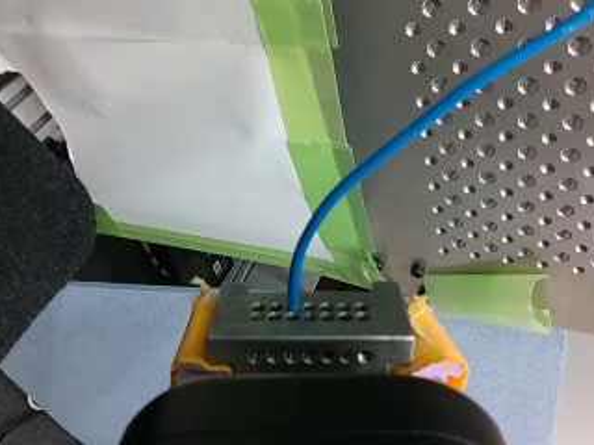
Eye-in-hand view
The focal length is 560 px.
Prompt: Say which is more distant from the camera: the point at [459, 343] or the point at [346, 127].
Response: the point at [459, 343]

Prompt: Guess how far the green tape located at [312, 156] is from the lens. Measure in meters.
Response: 0.353 metres

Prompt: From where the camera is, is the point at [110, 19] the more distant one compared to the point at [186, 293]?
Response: no

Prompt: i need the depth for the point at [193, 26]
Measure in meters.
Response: 0.320 metres

